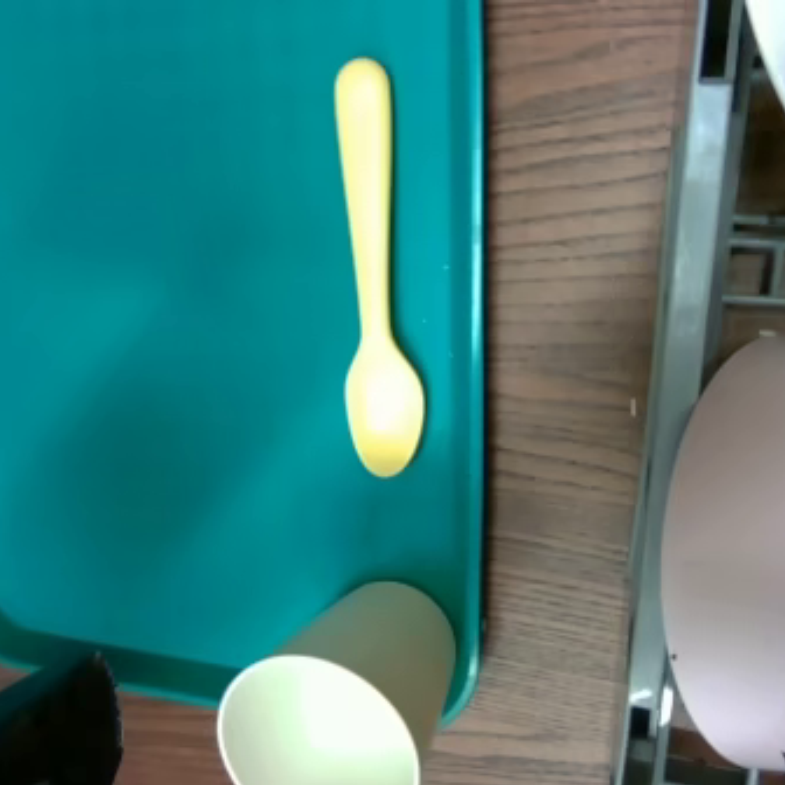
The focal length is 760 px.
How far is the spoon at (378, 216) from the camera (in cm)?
29.1
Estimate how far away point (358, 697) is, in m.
0.263
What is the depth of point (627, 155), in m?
0.270
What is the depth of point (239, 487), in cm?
34.8
